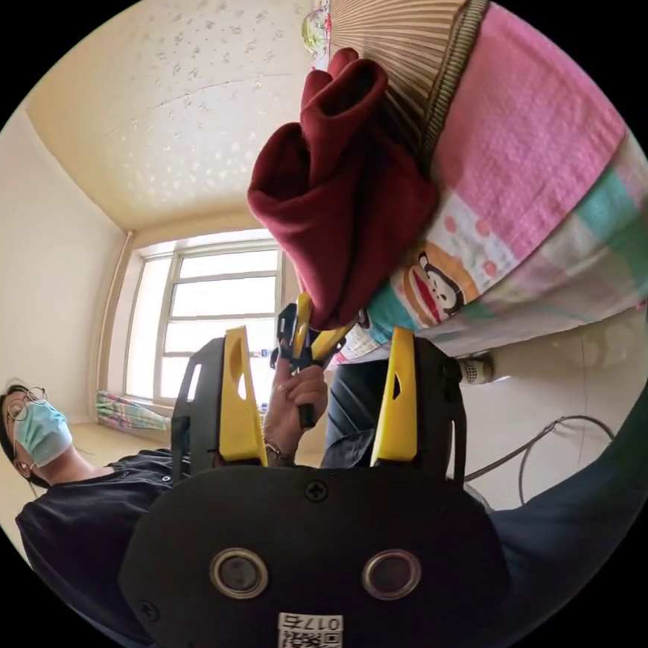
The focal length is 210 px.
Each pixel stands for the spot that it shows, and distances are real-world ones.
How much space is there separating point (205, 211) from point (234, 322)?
56.71 inches

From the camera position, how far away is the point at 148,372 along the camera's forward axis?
1955mm

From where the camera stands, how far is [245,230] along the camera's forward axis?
2.13m

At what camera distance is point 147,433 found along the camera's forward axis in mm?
1468

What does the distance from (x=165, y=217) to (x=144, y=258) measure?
0.76 metres

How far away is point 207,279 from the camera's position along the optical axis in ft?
7.30

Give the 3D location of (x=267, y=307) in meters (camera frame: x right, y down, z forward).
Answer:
(-0.592, -0.172, 2.159)

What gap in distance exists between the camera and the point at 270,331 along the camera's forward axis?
2.07m

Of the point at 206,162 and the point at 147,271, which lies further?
the point at 147,271

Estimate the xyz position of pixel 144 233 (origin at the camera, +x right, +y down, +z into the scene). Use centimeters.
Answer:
(-243.0, -126.8, 207.0)

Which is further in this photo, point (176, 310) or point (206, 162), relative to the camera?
point (176, 310)

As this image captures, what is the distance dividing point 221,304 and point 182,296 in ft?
1.92

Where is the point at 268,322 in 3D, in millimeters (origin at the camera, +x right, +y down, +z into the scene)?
(-568, -14, 2099)

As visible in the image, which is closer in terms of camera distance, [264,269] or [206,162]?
[206,162]

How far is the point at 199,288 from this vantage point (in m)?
2.21

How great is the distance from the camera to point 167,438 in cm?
145.8

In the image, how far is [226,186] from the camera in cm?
179.0

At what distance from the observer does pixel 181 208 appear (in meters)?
1.95

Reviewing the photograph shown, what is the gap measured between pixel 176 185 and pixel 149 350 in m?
1.95

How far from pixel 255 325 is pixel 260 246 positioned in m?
0.97

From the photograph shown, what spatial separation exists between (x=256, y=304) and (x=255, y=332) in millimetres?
315
